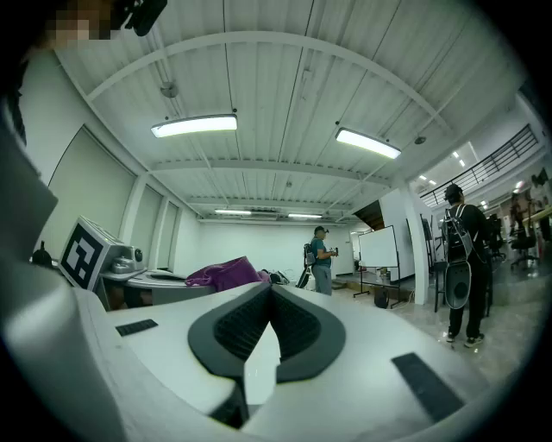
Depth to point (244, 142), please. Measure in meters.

1.87

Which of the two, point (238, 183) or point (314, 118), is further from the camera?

point (238, 183)

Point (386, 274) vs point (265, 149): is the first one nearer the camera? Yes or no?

no

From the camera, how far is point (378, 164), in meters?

2.11

